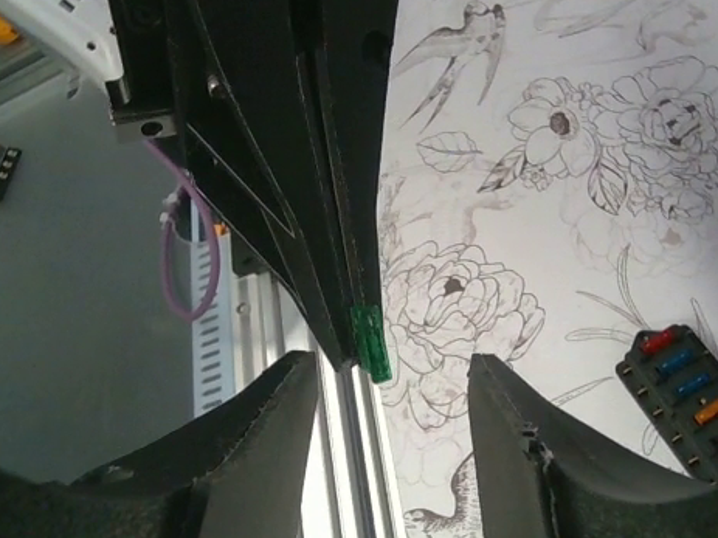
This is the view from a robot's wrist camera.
Q: How far to the side of the end effector does the black fuse box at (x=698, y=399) lie?
A: right by 17.2 centimetres
Q: remaining end effector advance to the black fuse box?
A: 8.9 centimetres
